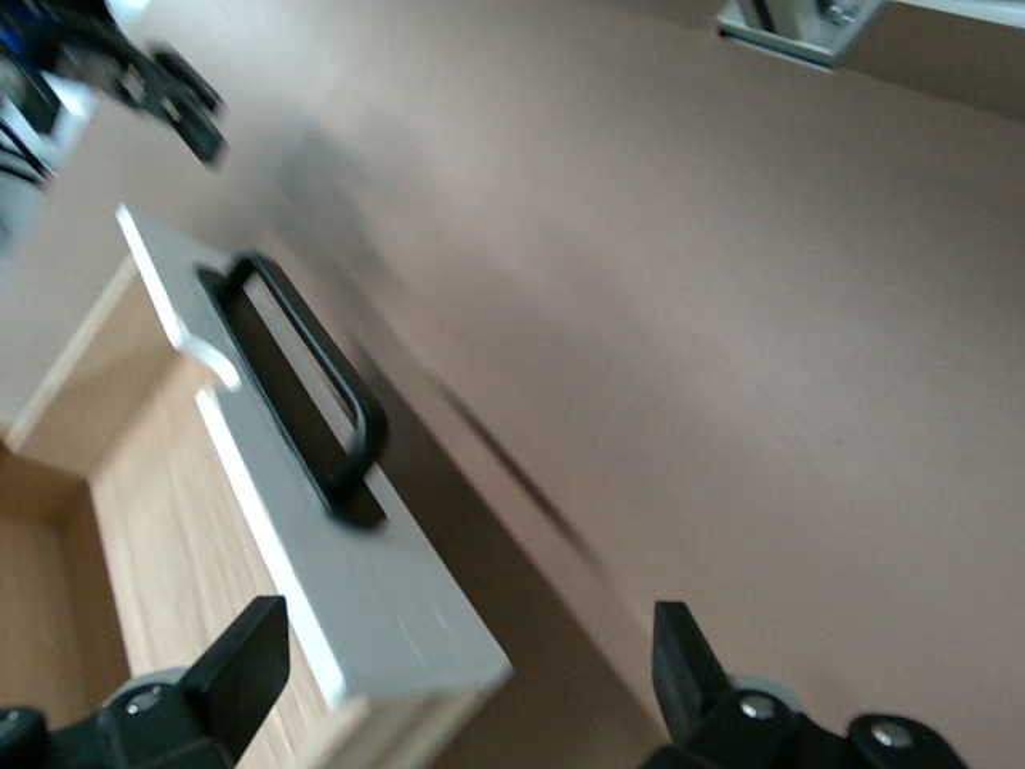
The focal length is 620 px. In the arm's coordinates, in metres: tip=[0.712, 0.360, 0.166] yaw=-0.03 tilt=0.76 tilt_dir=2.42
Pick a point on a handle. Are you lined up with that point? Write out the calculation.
Handle: at (337, 471)
Where the gripper would land if it went straight down: (700, 605)
Gap right in the picture ≈ -0.104 m
Gap up in the picture ≈ 0.056 m
Picture right, in the arm's axes = (cos(yaw), sin(yaw)) = (cos(-0.03), sin(-0.03)) = (1.000, -0.030)
Picture up, in the arm's axes = (-sin(yaw), cos(yaw)) = (0.030, 1.000)
Move = gap right * picture right + gap up * picture up = -0.104 * (1.000, -0.030) + 0.056 * (0.030, 1.000) = (-0.102, 0.059) m
Goal = tip + move = (0.712, 0.360) + (-0.102, 0.059) = (0.610, 0.419) m
Length of the move = sqrt((-0.102)^2 + 0.059^2) = 0.118 m
Lined up (within 0.02 m)? 0.118 >= 0.02, so no
